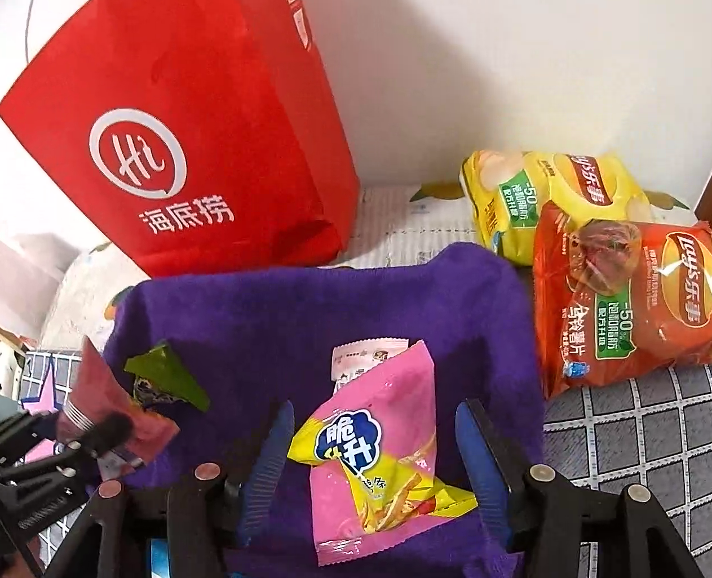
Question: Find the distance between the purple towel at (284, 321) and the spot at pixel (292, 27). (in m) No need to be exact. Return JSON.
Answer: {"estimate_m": 0.21}

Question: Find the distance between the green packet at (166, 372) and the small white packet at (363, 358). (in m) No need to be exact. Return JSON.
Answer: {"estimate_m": 0.15}

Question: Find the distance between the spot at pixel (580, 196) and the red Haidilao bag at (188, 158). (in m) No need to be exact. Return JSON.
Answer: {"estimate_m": 0.28}

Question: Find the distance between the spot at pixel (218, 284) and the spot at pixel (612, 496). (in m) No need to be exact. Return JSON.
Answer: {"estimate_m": 0.28}

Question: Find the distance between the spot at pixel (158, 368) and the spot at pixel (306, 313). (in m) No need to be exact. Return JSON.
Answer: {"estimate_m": 0.12}

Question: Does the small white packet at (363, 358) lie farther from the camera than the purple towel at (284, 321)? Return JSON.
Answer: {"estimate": false}

